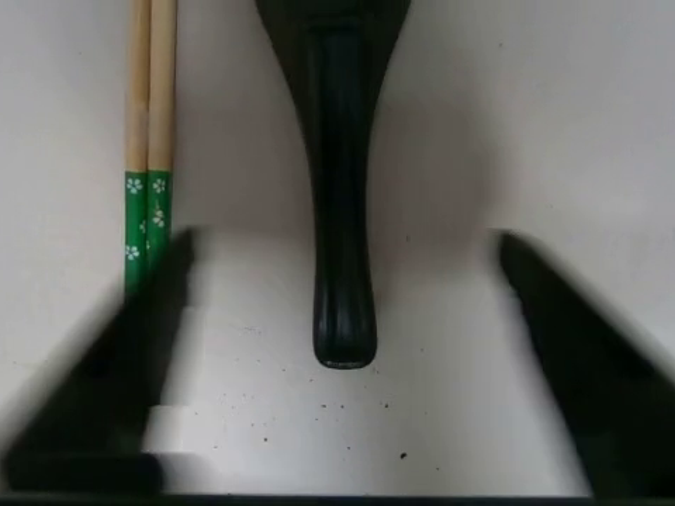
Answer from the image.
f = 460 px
- Please report the distance between the lens and the black spoon at x=341, y=211. Report lengths in metres. Format: JSON
- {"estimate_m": 0.13}
- is the camera less than 0.2 m away from pixel x=431, y=100
Format: JSON
- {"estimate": true}
- If I'm looking through this camera, how far away is pixel x=87, y=290? Report lengths in metres. Format: JSON
- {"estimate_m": 0.16}
- In this picture, how far from the camera is pixel x=228, y=83? Report lengths in metres. Format: JSON
- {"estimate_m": 0.14}
- How far is the black spoon at x=341, y=211 located from pixel x=87, y=290? Report lengths in metres. Format: JSON
- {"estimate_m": 0.10}
- what depth is pixel x=509, y=381 at
Report lengths in metres. Format: JSON
- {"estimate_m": 0.16}
- I'd like the distance from the camera to pixel x=371, y=411. Report lengths in metres. Format: JSON
- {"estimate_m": 0.17}
- How distant is pixel x=51, y=170 from pixel x=509, y=381? Report lengths in metres. Format: JSON
- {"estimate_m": 0.17}
